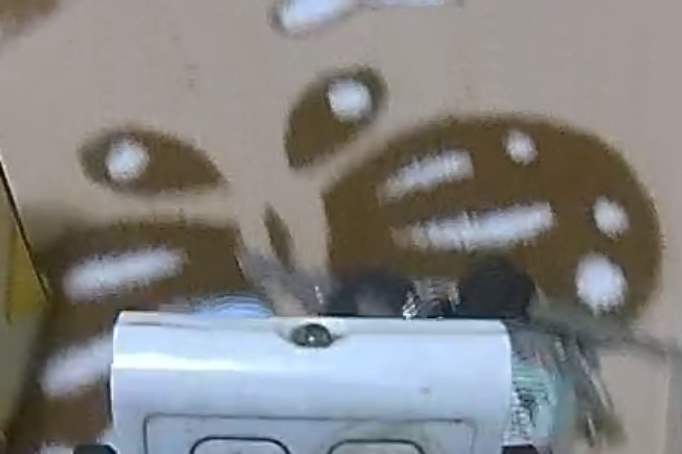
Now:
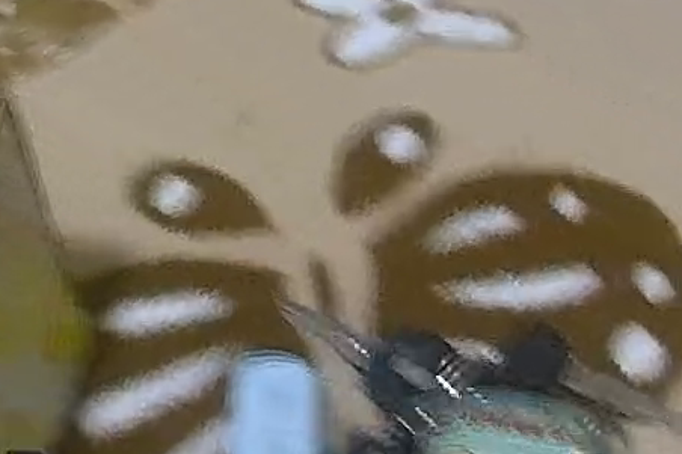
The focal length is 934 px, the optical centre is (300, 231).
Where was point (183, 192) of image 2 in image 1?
[135, 157]
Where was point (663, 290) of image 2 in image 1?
[618, 222]
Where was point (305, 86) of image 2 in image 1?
[252, 53]
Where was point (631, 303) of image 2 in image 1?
[588, 236]
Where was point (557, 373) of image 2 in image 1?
[518, 304]
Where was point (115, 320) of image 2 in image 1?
[72, 281]
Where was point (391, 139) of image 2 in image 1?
[341, 96]
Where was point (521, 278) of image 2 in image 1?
[476, 218]
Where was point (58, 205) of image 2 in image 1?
[11, 178]
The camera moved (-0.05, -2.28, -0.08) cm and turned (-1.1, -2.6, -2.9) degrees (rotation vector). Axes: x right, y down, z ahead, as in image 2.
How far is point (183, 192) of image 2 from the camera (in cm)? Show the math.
Match in image 1: (135, 157)
Lens distortion: small
Without the rotation = (135, 157) rotated by (1.1, 2.6, 2.9) degrees = (182, 132)
Shift in y = 132 - 192 = -60 px
Pixels from centre = 132 - 231 = -99 px
Depth = (focal length × move down - pixels from centre × move ahead) / shift = (934 × (-2.28) - (-99) × (-0.08)) / (-60) = (-2129.52 - 7.92) / (-60) = -2137.44 / (-60) = 35.6 cm
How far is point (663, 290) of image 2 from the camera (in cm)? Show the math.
Match in image 1: (618, 222)
Lens distortion: too large to triangulate
Estimated depth ≈ 29.7 cm
